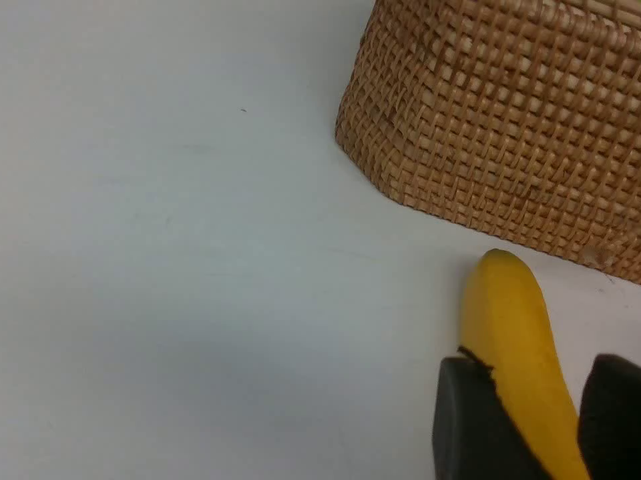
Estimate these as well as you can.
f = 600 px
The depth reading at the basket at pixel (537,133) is 277 mm.
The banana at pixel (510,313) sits 237 mm from the camera.
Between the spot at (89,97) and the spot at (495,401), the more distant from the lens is the spot at (89,97).
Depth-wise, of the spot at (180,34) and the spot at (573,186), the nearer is the spot at (573,186).
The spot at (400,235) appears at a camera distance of 303 mm.
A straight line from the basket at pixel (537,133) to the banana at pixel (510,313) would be 90 mm long.
